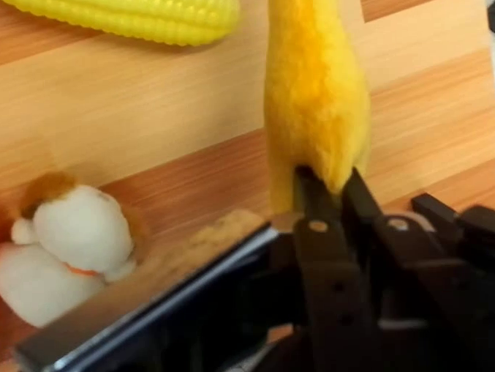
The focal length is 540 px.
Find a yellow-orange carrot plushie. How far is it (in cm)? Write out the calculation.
Pixel: (316, 80)
Endpoints: (267, 65), (356, 61)
Size in pixels = √((356 − 267)² + (65 − 61)²) = 89 px
Physical size ≈ 2.8 cm
Depth = focal length × physical size ÷ size in pixels = 540 × 2.8 ÷ 89 = 17.0 cm
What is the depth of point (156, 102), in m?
0.224
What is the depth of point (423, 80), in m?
0.258
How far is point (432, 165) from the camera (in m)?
0.271
